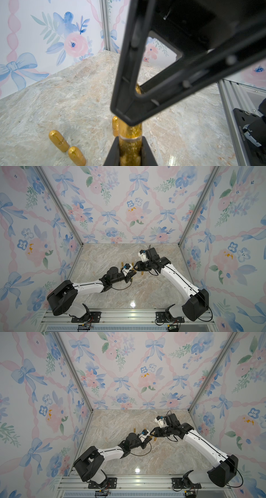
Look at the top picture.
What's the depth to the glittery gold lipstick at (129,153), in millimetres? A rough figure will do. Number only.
71
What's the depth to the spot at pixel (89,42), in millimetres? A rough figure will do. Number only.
600
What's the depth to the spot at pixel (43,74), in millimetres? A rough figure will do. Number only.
440
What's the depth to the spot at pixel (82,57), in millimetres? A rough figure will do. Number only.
587
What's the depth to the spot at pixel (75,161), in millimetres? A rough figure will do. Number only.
185
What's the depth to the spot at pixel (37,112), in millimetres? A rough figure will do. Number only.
303
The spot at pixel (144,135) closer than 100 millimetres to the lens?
No.
